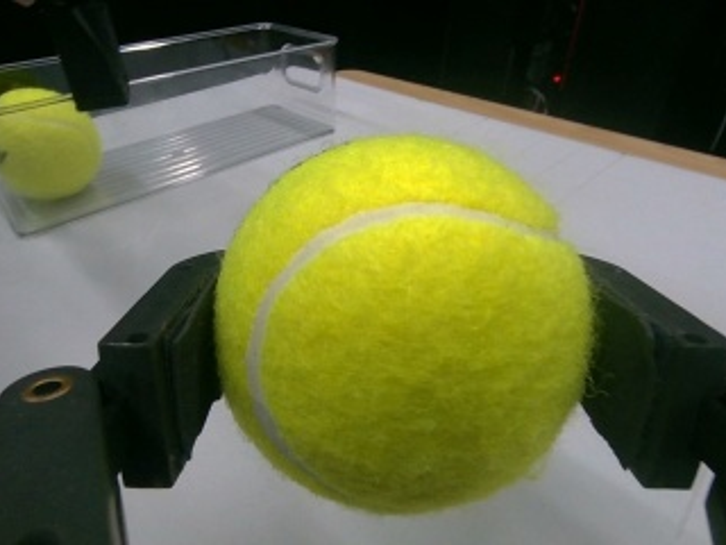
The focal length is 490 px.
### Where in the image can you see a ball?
404,325

